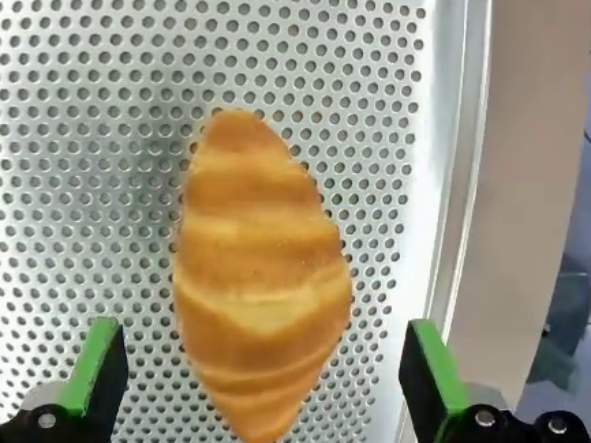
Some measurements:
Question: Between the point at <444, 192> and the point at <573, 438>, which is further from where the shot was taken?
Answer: The point at <444, 192> lies farther out.

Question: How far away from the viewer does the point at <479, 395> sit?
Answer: Maybe 10.1 cm.

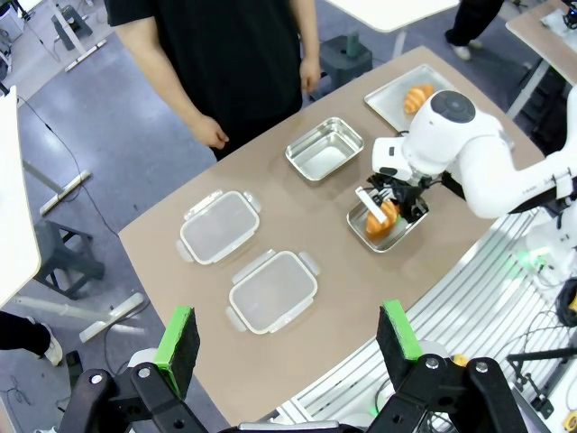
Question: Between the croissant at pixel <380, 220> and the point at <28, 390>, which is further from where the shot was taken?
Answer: The point at <28, 390> lies farther out.

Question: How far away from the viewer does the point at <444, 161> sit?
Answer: Maybe 47.9 cm.

